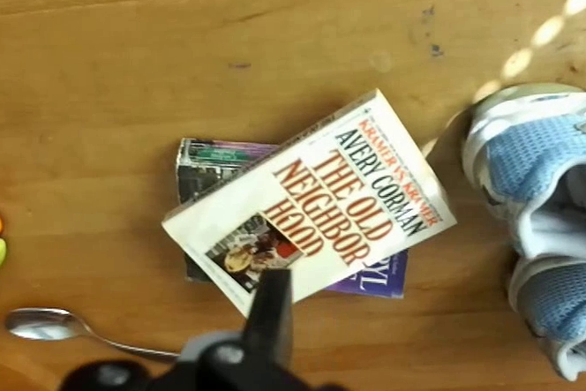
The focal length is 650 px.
**Compute the real length of the white book located at column 334, row 205.**
179 millimetres

